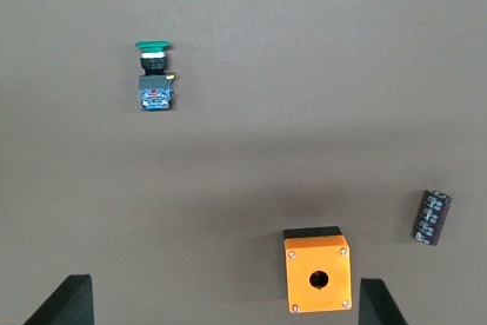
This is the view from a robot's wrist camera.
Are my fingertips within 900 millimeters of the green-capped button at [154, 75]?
yes
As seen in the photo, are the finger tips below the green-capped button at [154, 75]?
yes
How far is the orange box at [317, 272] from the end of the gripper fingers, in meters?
about 0.392 meters
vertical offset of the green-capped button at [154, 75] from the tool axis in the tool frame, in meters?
up by 0.073 meters
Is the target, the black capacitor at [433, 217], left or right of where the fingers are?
right
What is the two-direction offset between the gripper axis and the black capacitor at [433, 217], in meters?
right by 0.224 meters, down by 0.097 meters
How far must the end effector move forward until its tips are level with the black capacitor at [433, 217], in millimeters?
about 375 millimeters
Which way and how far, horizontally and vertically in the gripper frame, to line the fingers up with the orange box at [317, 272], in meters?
right by 0.080 meters, down by 0.155 meters
